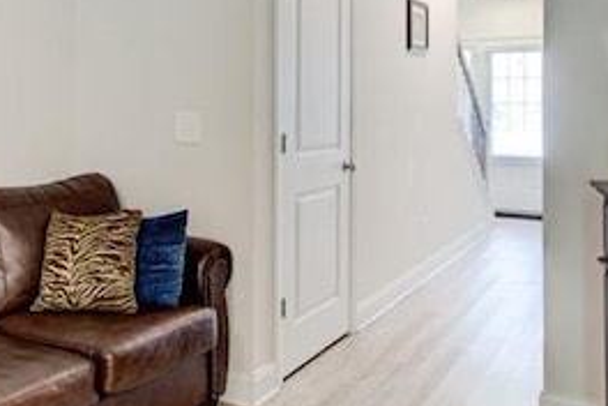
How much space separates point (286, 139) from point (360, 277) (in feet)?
3.96

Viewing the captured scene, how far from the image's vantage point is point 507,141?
324 inches

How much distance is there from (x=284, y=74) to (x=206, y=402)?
4.68 feet

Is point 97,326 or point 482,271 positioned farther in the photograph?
point 482,271

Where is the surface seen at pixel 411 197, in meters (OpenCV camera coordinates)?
(0.73, -0.06, 4.90)

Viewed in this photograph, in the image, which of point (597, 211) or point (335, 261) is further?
point (335, 261)

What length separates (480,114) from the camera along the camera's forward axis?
7117mm

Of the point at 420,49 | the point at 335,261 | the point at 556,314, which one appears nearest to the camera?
the point at 556,314

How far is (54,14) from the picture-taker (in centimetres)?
317

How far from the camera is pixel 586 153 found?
2755mm

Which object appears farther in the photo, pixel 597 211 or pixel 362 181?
pixel 362 181

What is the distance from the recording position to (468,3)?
8075 millimetres

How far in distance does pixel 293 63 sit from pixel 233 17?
0.43 meters

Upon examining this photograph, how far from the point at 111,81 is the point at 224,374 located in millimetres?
1432

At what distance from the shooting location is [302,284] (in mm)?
3466

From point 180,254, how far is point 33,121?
1.02 meters

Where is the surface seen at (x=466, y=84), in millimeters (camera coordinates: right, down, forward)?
(1561, -1172, 6714)

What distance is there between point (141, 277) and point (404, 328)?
1.89 m

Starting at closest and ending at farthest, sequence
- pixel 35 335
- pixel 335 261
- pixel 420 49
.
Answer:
1. pixel 35 335
2. pixel 335 261
3. pixel 420 49

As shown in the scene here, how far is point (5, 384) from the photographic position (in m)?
2.02

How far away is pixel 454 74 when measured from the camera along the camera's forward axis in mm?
5881

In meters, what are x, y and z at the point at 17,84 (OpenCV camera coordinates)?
(-1.31, -0.54, 3.04)

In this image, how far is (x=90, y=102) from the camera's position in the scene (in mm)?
3305
